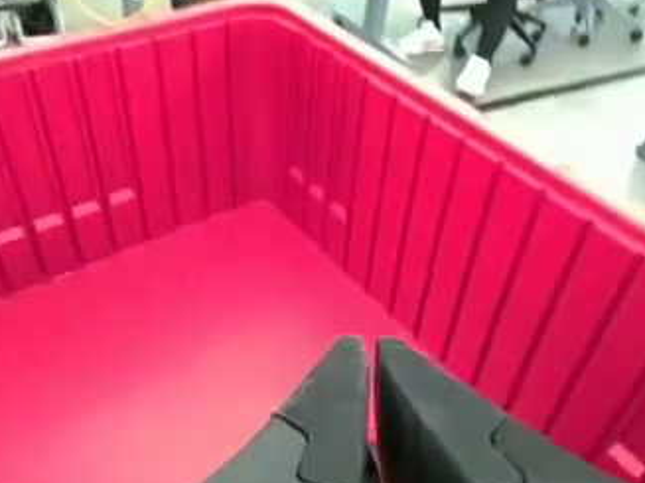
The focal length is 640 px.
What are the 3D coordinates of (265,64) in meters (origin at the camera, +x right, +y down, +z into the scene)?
(-0.049, -0.151, 0.542)

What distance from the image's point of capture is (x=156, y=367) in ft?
1.598

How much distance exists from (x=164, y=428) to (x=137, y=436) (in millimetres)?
20

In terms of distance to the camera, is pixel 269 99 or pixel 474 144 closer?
pixel 474 144

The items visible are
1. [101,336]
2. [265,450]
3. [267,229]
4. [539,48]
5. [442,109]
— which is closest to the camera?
[265,450]

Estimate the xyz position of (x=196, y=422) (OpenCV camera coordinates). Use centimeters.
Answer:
(-9.2, 13.1, 45.4)

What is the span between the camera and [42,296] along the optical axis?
0.532 metres

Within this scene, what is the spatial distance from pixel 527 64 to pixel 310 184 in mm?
3050

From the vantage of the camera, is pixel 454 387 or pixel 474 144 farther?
pixel 474 144

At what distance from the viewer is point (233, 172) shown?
607 millimetres

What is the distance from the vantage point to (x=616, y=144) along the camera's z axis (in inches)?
108.14

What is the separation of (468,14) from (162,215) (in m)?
3.206

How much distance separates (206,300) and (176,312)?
27 mm

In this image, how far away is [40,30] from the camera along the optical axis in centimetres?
212.8

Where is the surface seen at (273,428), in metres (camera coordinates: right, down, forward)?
(-0.006, 0.021, 0.070)

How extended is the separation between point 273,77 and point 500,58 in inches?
120.19

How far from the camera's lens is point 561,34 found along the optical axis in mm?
3653

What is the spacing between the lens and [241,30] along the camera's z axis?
523mm

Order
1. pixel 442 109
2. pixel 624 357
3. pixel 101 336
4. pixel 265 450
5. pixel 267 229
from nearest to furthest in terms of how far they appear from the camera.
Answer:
pixel 265 450 → pixel 624 357 → pixel 442 109 → pixel 101 336 → pixel 267 229

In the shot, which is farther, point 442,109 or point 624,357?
point 442,109

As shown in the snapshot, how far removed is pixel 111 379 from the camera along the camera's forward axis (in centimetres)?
47.6

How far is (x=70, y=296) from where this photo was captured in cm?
53.4

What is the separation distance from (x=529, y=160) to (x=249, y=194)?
32.9cm
